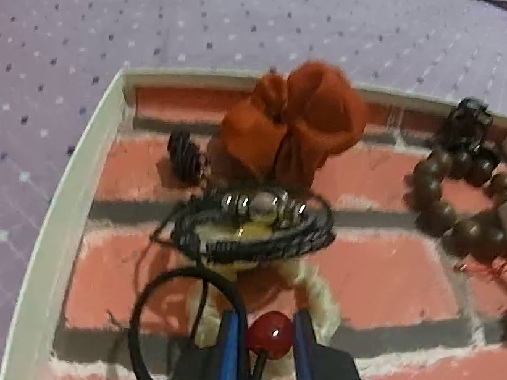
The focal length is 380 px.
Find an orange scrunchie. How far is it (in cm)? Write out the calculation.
Position in the image: (298, 120)
Edges: (249, 169), (344, 75)
Size in the image = √((344 − 249)² + (169 − 75)²) = 134 px
True size ≈ 7.2 cm
Distance = focal length × true size / size in the image = 380 × 7.2 / 134 = 20.4 cm
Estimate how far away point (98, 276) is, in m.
0.170
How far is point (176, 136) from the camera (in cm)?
21.2
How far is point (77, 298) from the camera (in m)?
0.160
